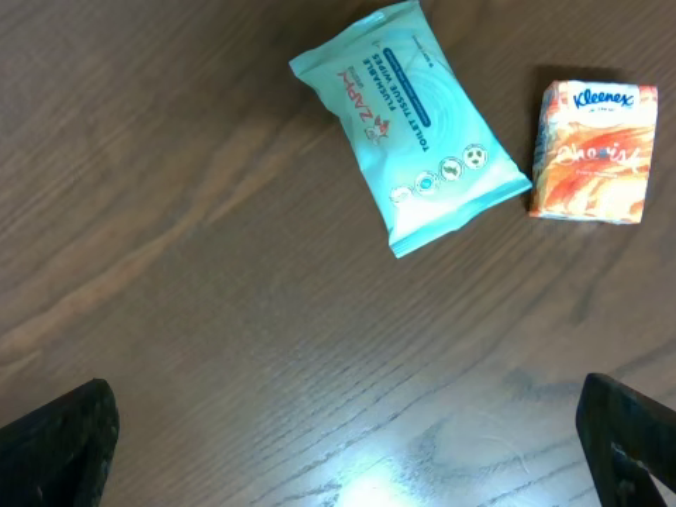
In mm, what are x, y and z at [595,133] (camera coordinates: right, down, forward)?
(136, -64, 239)

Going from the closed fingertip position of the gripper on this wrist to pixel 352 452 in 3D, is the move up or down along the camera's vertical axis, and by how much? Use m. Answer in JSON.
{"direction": "down", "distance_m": 0.087}

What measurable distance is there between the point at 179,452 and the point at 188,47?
260mm

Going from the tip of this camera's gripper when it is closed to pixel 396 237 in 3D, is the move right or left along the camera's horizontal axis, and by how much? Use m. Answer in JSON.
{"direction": "right", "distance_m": 0.033}

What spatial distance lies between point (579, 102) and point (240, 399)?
0.851ft

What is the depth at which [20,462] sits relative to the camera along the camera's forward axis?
68 mm

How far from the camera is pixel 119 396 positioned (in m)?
0.29

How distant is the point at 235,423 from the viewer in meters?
0.29

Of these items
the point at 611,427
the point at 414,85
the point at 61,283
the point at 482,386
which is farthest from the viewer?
the point at 61,283

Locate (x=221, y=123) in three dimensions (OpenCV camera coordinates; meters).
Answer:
(-0.074, -0.083, 0.290)

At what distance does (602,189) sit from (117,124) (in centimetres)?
29.3

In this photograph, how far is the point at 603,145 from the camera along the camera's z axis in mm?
237

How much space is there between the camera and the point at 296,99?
0.938ft

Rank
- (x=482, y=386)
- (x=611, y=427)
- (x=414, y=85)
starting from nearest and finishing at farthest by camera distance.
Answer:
(x=611, y=427)
(x=414, y=85)
(x=482, y=386)

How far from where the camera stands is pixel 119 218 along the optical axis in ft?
0.97

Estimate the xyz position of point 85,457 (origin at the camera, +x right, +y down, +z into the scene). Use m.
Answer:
(-0.047, 0.038, 0.085)

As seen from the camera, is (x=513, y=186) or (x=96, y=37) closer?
(x=513, y=186)

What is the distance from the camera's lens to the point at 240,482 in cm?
28.5

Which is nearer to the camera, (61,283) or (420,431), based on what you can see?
(420,431)

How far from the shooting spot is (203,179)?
0.29 m

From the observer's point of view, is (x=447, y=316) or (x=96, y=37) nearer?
(x=447, y=316)

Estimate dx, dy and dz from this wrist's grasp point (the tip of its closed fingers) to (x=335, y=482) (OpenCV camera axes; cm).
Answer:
(-0.1, 10.6, 18.4)

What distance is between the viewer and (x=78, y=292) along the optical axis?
298 millimetres

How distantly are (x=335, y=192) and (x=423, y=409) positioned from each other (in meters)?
0.14

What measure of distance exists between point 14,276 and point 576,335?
0.36 meters

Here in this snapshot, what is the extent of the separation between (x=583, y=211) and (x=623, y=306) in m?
0.07

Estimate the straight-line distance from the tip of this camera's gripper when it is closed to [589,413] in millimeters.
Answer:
51
